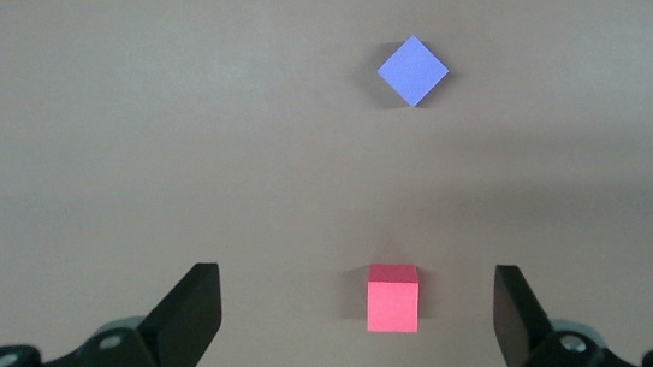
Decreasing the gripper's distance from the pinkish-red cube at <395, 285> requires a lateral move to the right.
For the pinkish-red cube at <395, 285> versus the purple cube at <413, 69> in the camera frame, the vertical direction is down.
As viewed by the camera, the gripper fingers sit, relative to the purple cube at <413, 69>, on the left.
